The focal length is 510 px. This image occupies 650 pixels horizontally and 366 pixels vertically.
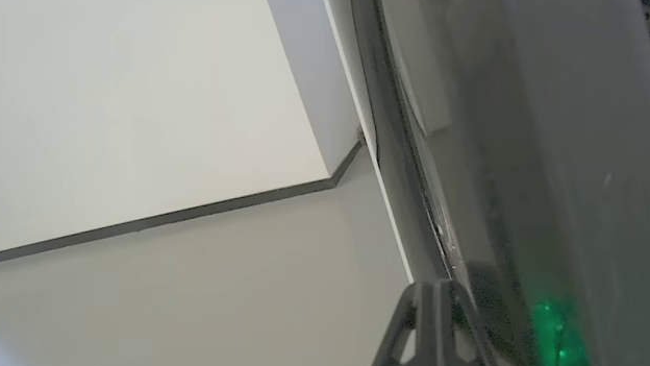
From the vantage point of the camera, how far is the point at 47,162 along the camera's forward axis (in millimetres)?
1727

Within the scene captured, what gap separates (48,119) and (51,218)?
1.127ft

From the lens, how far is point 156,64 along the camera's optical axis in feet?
4.983

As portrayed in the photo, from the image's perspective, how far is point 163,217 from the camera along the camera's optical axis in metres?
1.729

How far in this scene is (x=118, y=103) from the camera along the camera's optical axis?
159.8cm

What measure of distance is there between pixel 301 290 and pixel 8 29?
3.648 feet

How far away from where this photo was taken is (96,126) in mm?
1642

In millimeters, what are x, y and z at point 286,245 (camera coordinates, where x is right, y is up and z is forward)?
(-95, -169, 1380)

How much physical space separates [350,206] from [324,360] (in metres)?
0.634

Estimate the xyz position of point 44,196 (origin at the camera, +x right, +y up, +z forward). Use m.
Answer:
(-0.878, -0.048, 1.781)

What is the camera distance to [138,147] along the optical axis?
1.643 meters

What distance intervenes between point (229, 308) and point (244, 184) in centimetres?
52.8

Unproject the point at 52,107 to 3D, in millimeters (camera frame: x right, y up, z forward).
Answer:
(-780, 214, 1643)

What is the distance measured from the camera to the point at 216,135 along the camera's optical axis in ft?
5.151

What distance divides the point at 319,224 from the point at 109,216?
0.732 metres

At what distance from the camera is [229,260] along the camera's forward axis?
1.403 metres

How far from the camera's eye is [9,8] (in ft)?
5.002
